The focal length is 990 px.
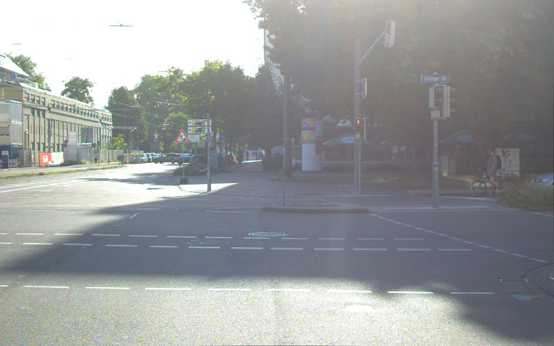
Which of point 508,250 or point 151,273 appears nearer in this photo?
point 151,273

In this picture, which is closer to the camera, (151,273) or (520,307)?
(520,307)

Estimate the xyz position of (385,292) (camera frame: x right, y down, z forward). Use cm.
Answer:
(129, 143, 1158)

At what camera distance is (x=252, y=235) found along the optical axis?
18771mm

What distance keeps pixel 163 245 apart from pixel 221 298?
609 centimetres

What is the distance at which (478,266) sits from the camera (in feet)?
47.4

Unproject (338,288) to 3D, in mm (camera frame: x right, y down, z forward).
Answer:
(753, 1410, 11766)

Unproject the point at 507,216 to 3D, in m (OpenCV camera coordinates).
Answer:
(5.45, 1.09, 23.21)

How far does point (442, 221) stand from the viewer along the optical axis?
22.1 metres

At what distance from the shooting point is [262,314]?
388 inches

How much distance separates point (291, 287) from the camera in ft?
38.6

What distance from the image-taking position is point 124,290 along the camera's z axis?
37.6ft

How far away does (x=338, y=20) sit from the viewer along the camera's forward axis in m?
45.6

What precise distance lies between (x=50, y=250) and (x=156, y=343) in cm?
776

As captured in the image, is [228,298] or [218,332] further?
[228,298]

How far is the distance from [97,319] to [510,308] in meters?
4.34

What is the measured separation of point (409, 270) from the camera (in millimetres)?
13724

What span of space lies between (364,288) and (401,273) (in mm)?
1775

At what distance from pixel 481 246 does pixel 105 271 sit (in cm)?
705

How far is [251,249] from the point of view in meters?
16.3

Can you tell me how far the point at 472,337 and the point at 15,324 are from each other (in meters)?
4.14

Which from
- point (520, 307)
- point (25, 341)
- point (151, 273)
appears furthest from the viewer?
point (151, 273)

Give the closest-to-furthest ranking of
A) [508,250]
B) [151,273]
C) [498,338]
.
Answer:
[498,338] → [151,273] → [508,250]
